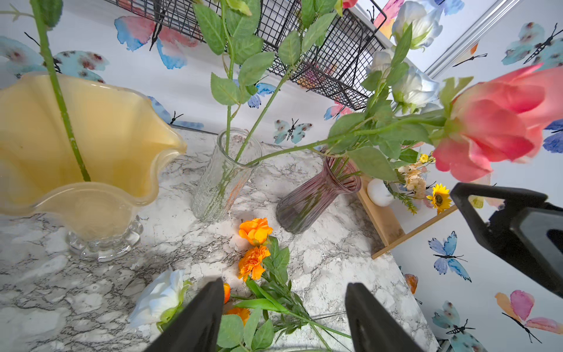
Operator: Closer to the TCP: the pink rose @ (503, 111) or the orange rose @ (255, 230)?
Robot: the pink rose
Operator: Is the separation between the yellow vase @ (127, 143) and the tool tip below 50 cm? Reply YES or NO.
Robot: YES
